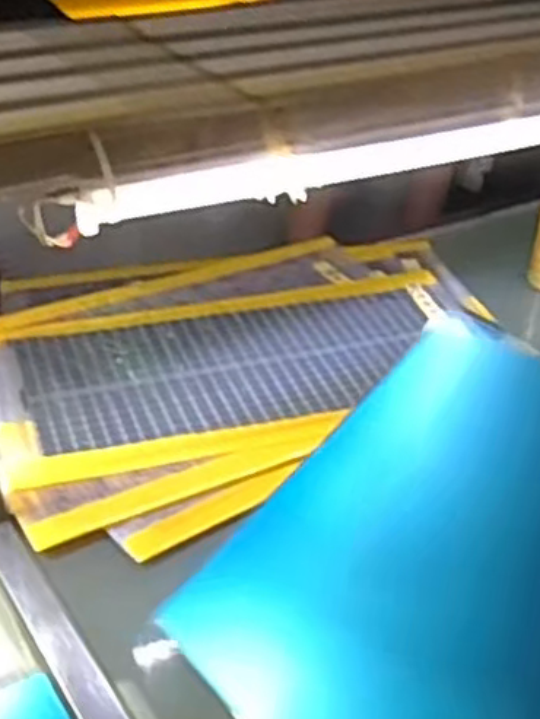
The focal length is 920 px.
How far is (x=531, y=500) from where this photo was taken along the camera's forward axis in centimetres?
86.0

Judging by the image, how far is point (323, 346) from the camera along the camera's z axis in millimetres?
1038

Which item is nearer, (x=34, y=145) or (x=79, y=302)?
(x=34, y=145)

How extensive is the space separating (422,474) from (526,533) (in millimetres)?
121

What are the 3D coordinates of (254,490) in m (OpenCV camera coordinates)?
(-0.014, 0.118, 0.813)

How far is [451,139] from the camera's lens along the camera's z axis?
0.88 meters

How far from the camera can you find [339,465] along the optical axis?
78.4cm

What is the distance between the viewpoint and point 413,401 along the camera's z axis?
0.79 metres

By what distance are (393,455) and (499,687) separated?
266mm

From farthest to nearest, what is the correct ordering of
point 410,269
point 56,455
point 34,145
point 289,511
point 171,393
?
point 410,269
point 171,393
point 56,455
point 289,511
point 34,145

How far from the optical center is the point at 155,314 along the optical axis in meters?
1.08

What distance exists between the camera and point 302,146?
0.77 m

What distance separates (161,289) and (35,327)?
166mm

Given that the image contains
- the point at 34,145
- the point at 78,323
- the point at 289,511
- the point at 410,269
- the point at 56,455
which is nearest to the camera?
the point at 34,145

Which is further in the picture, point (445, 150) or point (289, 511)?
point (445, 150)

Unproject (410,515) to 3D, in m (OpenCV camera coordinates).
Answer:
(0.133, 0.148, 0.851)

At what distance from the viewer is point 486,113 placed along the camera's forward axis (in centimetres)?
87.6

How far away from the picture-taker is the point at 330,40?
94.5 cm

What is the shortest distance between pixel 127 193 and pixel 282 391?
0.32 metres

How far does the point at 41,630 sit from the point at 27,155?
355 mm

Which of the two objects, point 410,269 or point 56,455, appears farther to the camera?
point 410,269

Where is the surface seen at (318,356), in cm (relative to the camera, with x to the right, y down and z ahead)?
(5.4, -0.2, 102.1)

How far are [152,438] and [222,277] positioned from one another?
343 millimetres
